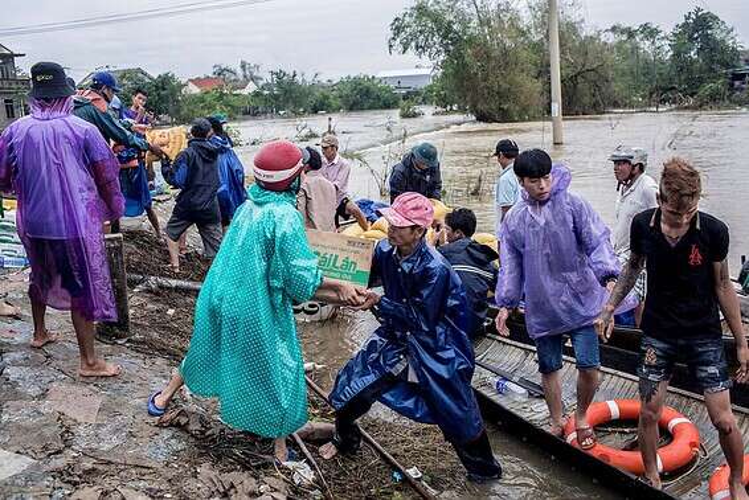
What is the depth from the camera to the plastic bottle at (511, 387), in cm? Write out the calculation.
Edges: (494, 382), (528, 396)
True size across the view ≈ 29.3 cm
Apparent size = sqrt((528 - 494)^2 + (396 - 382)^2) = 37 px
Focal length ≈ 760 px
Depth = focal length * true size / apparent size = 760 * 29.3 / 37 = 601.8 cm
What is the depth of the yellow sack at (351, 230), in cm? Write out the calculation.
Edges: (340, 228), (364, 231)
True size across the view ≈ 27.8 cm
Apparent size = sqrt((364 - 340)^2 + (231 - 228)^2) = 24 px
Depth = focal length * true size / apparent size = 760 * 27.8 / 24 = 880.3 cm
